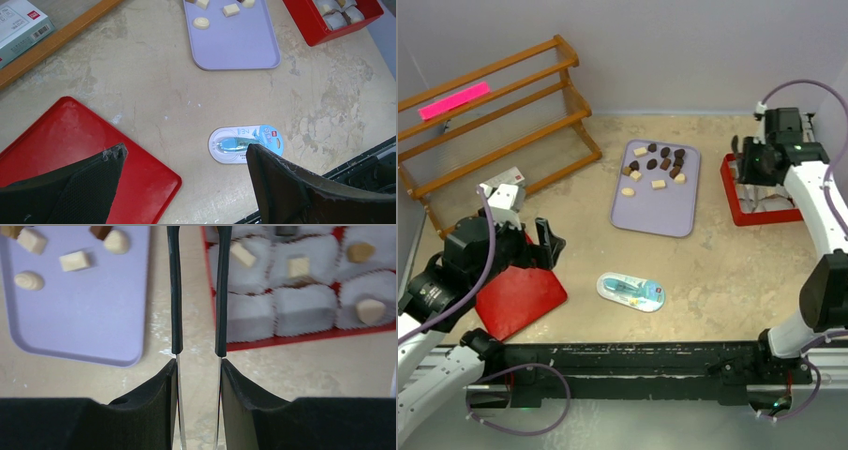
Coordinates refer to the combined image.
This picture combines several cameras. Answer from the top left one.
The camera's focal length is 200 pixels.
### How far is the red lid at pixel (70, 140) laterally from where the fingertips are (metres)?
0.20 to the left

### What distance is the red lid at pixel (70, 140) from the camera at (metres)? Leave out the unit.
0.32

